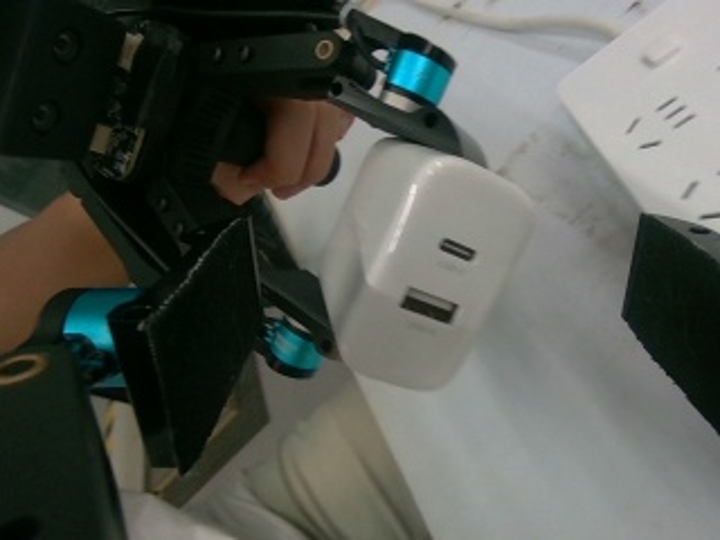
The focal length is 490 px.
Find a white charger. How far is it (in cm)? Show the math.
Position in the image: (435, 221)
Edge pixels: (370, 376), (463, 161)
Size in the image = √((463 − 370)² + (376 − 161)²) = 234 px
Physical size ≈ 4.9 cm
Distance = focal length × physical size / size in the image = 490 × 4.9 / 234 = 10.3 cm
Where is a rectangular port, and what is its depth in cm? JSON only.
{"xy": [426, 304], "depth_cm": 10.0}
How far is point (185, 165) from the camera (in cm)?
15.7
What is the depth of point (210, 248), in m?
0.089
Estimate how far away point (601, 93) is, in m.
0.222
